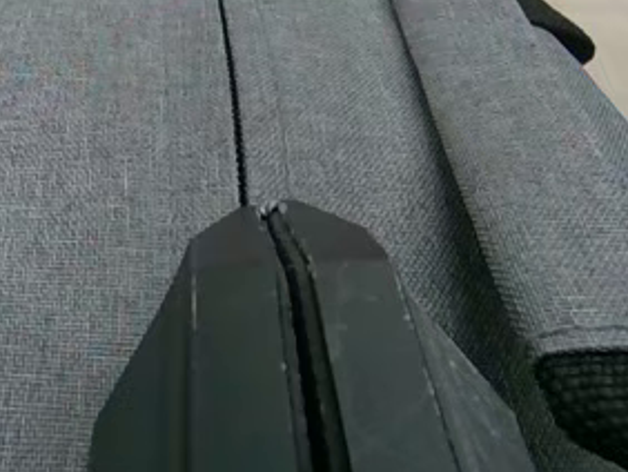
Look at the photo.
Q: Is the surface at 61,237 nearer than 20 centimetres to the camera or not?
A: Yes.
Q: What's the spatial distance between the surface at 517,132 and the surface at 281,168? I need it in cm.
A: 3.3
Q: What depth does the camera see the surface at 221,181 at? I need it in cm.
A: 11.8
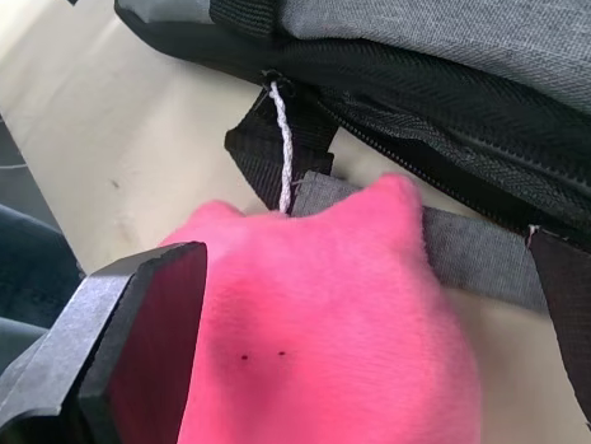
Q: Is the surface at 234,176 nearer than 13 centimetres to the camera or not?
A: No.
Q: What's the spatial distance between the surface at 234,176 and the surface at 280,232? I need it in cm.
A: 7.6
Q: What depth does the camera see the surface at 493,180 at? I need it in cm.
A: 12.5
